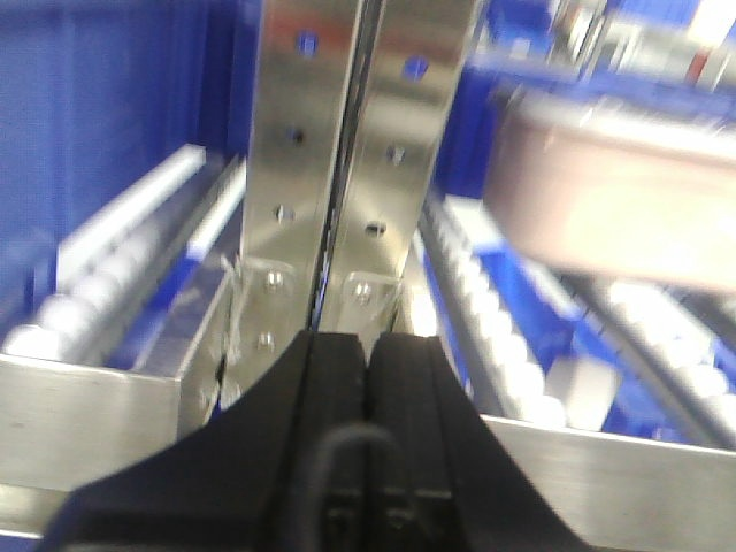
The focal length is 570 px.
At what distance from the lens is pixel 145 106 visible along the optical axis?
0.490 m

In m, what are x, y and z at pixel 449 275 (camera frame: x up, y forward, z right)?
(-0.023, 0.544, 0.090)

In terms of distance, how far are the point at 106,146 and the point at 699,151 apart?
1.515 feet

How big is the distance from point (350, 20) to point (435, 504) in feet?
0.841

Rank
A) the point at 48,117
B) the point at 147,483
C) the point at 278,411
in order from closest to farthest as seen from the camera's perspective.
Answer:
the point at 147,483 → the point at 278,411 → the point at 48,117

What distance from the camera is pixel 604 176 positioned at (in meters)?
0.462

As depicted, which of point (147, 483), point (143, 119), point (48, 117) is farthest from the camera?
point (143, 119)

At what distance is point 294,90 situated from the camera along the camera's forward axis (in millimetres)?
301

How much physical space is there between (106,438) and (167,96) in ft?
1.224

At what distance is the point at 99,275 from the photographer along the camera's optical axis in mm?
380

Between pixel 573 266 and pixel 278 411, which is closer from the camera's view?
pixel 278 411

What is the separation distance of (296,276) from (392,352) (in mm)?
268

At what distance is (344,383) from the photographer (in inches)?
3.67

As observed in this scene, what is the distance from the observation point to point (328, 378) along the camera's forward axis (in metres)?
0.094

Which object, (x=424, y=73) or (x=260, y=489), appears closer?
(x=260, y=489)

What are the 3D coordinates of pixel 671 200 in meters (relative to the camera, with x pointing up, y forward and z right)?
(0.042, 0.470, 0.259)

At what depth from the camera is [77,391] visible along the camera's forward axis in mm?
244

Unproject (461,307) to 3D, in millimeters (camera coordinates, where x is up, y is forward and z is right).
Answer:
(-50, 508, 96)

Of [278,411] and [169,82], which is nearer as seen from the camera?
[278,411]

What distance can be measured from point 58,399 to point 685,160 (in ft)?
1.530

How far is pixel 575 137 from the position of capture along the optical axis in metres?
0.462

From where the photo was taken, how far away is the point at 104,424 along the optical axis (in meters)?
0.251
